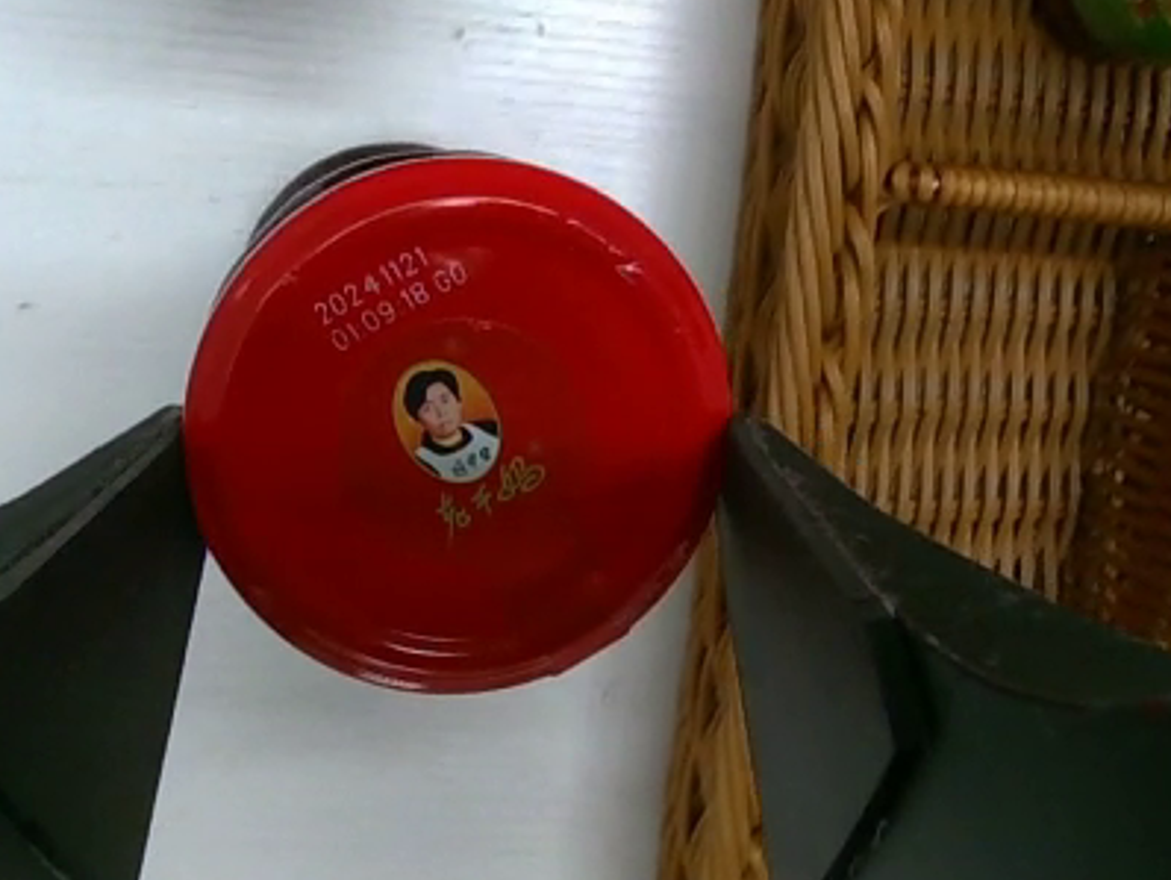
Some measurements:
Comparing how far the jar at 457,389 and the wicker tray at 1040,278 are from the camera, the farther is the wicker tray.
